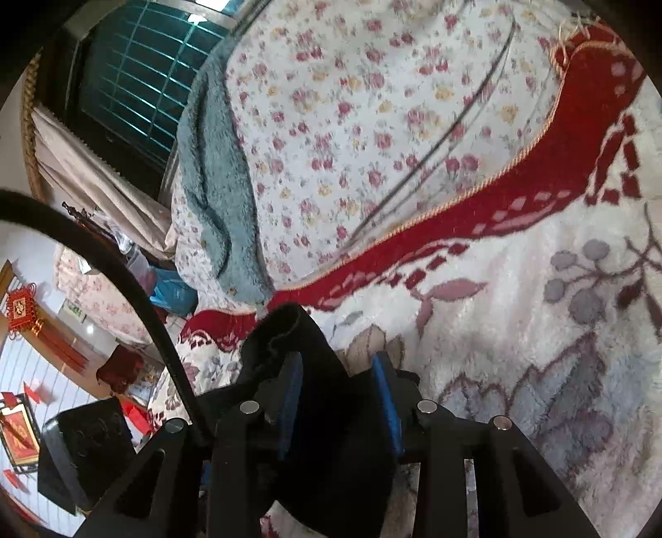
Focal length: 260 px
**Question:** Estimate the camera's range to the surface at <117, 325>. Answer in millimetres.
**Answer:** 1334

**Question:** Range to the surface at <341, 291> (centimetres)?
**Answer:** 38.7

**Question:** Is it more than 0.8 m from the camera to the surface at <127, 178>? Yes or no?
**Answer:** yes

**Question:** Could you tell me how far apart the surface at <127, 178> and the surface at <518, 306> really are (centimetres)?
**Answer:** 173.5

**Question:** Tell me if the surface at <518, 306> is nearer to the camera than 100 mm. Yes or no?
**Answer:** no

